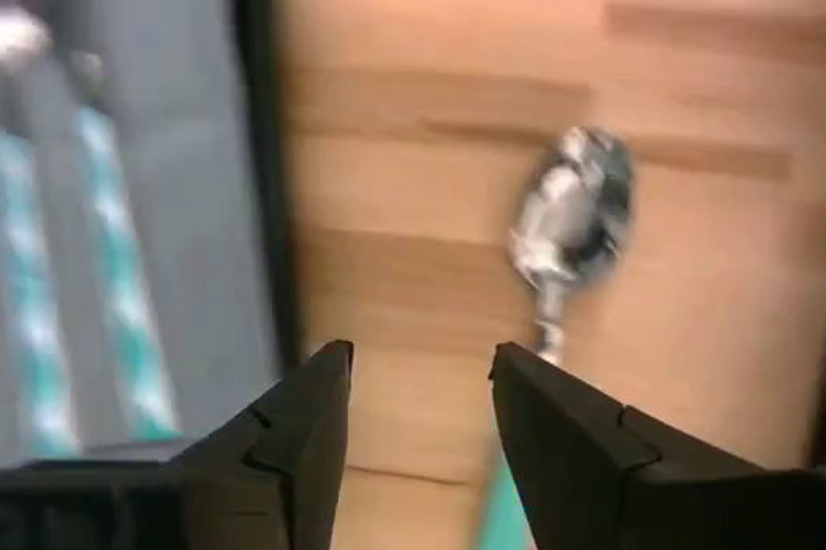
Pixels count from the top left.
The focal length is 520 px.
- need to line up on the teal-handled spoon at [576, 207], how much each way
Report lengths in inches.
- 2.2 inches to the right; 0.7 inches up
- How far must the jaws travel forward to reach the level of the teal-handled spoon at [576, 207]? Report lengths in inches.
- approx. 3.0 inches
